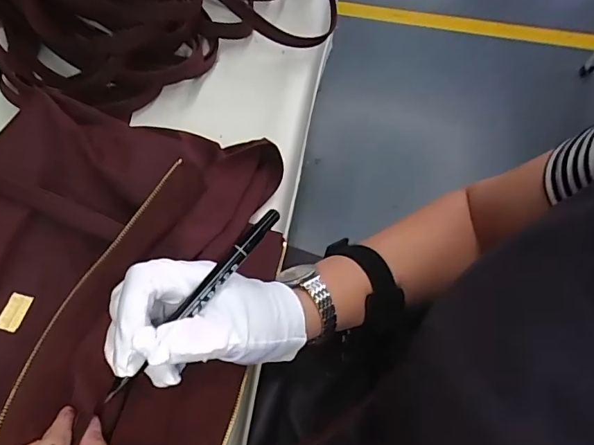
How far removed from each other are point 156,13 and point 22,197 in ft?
0.737

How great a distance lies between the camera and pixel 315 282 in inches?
12.32

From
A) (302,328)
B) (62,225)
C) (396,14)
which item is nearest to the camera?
(302,328)

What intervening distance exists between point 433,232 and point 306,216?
1478 millimetres

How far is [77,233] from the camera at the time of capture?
330 millimetres

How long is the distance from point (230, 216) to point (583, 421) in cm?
25.5

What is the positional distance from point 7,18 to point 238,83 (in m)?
0.276

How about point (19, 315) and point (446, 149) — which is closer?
point (19, 315)

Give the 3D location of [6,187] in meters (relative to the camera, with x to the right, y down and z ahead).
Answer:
(-0.219, -0.027, 0.316)

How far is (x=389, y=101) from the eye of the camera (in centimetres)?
178.1

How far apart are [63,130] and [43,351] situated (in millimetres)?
167

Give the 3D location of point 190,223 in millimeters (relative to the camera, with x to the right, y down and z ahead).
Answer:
(-82, 1, 340)

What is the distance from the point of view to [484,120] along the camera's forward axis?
185.6cm

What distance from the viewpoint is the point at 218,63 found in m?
0.504

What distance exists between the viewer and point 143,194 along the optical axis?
0.347 meters

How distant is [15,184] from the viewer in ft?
1.040

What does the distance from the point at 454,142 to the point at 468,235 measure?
1.633 metres

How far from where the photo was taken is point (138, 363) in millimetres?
221

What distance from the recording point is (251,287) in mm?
275

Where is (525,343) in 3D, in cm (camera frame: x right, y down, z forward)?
(9.9, 5.3, 20.7)

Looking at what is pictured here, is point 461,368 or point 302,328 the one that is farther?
point 302,328

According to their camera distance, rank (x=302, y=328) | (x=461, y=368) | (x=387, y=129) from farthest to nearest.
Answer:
(x=387, y=129) > (x=302, y=328) > (x=461, y=368)

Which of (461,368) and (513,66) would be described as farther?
(513,66)
